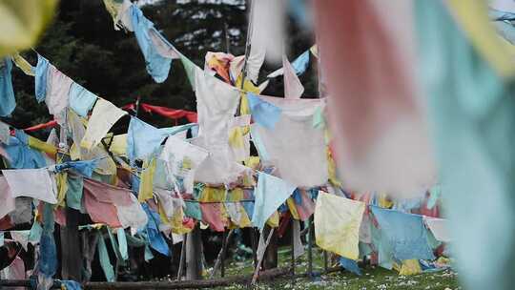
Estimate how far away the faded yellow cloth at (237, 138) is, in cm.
1812.5
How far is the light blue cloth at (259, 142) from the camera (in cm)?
1532.8
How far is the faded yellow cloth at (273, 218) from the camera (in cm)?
2402.3
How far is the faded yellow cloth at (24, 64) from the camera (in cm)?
1678.1
